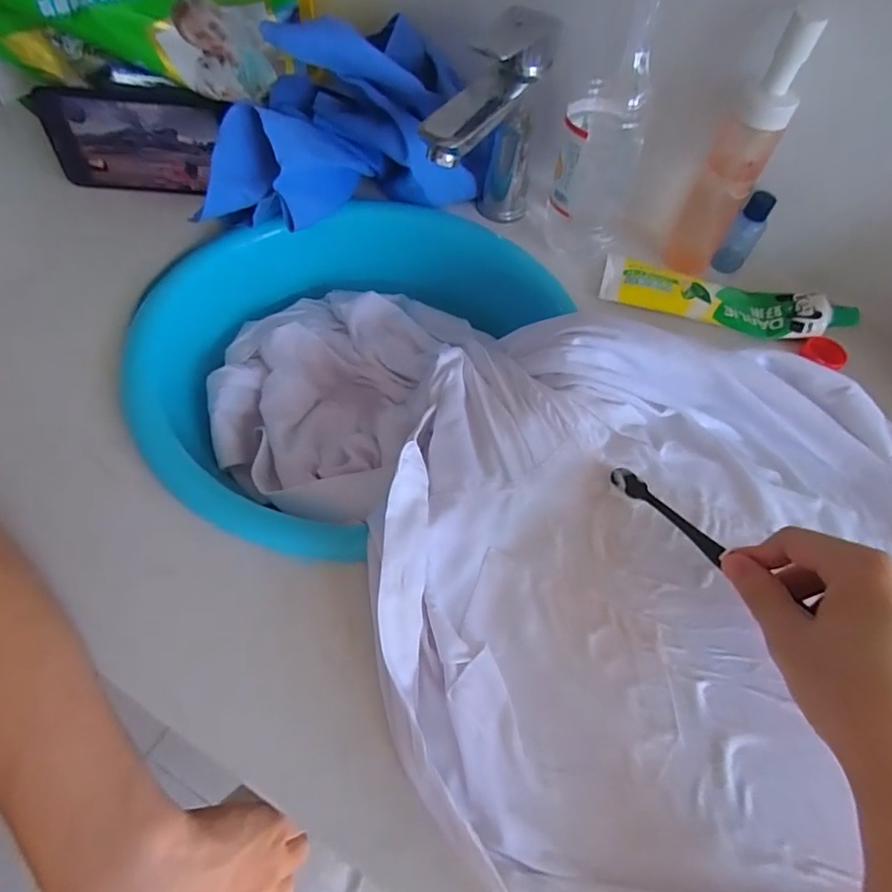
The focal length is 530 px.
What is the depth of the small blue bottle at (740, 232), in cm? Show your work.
Opposite edges: (769, 192), (721, 274)
True size across the view ≈ 8.4 cm
Size in pixels = √((769 - 721)² + (274 - 192)²) = 95 px
Distance = focal length × true size / size in pixels = 530 × 8.4 / 95 = 46.9 cm
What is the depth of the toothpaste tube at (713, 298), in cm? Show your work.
Opposite edges: (602, 276), (856, 326)
True size across the view ≈ 22.0 cm
Size in pixels = √((856 - 602)² + (326 - 276)²) = 259 px
Distance = focal length × true size / size in pixels = 530 × 22.0 / 259 = 45.0 cm
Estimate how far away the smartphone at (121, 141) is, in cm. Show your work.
Opposite edges: (22, 104), (219, 116)
True size across the view ≈ 17.1 cm
Size in pixels = √((219 - 22)² + (116 - 104)²) = 197 px
Distance = focal length × true size / size in pixels = 530 × 17.1 / 197 = 46.0 cm
